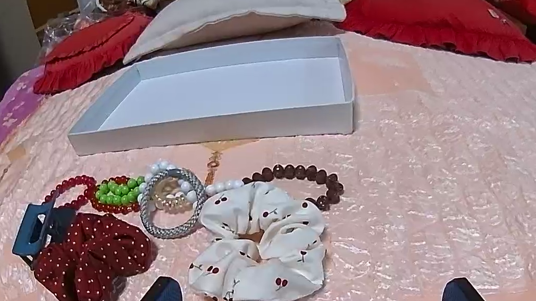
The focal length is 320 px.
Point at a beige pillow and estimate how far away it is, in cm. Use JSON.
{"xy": [253, 3], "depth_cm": 47.3}
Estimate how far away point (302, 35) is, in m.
0.527
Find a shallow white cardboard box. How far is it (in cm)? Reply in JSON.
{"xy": [291, 85], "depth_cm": 38.1}
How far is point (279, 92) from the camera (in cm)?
36.8
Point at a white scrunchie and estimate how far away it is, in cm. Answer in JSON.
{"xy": [241, 273], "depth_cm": 15.7}
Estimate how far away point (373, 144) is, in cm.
28.5
